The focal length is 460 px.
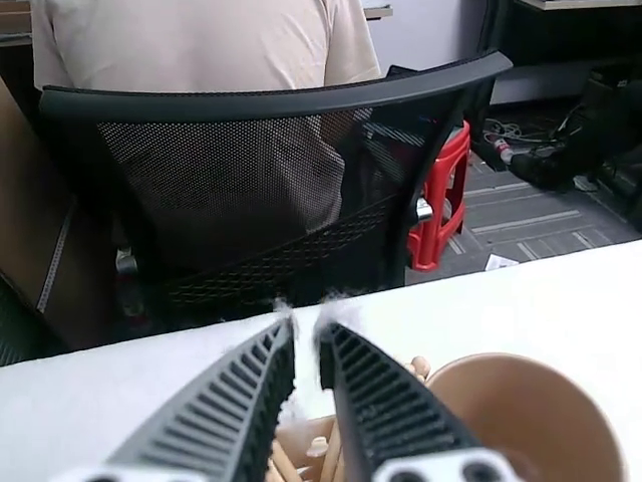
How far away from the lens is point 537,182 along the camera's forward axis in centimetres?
149.4

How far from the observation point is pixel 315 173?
556 millimetres

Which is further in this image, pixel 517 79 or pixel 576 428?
pixel 517 79

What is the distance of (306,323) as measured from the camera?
0.408 meters

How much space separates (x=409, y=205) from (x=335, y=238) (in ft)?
0.384

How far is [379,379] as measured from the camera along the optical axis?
100 mm

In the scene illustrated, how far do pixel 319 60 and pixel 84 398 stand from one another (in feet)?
1.670

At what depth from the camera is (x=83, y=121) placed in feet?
1.313

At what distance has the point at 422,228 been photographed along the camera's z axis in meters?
1.135

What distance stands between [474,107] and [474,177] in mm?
284

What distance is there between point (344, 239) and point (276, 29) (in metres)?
0.296

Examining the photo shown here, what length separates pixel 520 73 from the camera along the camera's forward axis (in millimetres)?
1743

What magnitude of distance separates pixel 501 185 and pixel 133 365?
53.28 inches

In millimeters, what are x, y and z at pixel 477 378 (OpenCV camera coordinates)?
(72, 61, 197)

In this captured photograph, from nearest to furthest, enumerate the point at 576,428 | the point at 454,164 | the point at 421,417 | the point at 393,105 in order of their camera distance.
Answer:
the point at 421,417 → the point at 576,428 → the point at 393,105 → the point at 454,164

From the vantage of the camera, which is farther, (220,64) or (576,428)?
(220,64)

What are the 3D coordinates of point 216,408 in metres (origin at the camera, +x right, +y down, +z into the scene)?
(-0.019, 0.034, 0.090)

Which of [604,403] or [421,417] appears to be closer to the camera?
[421,417]

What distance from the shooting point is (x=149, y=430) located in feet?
0.279

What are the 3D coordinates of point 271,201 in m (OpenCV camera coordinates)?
(-0.049, -0.042, 0.566)

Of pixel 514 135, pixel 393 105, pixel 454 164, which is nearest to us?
pixel 393 105

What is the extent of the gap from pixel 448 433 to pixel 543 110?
6.459 ft

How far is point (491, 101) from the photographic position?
1.791 m
